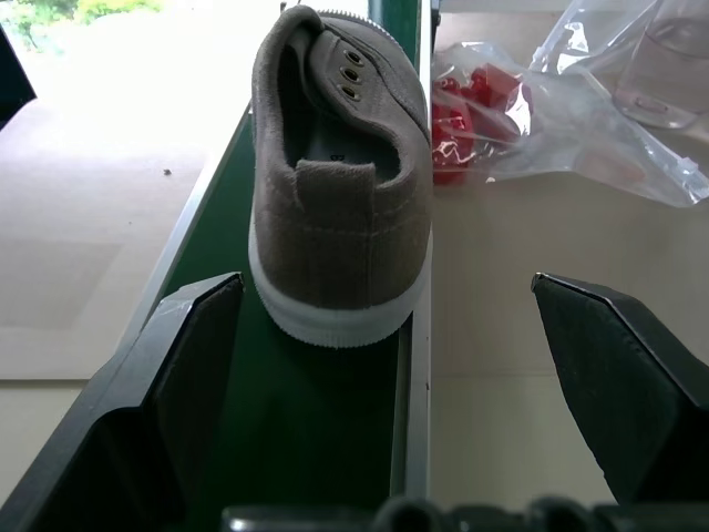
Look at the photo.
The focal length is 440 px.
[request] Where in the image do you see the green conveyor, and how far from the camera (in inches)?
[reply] 299,432, 4.2 inches
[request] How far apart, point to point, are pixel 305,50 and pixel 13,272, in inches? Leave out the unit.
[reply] 7.4
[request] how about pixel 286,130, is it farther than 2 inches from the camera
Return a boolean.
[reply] true
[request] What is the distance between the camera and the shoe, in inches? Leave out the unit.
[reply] 3.3
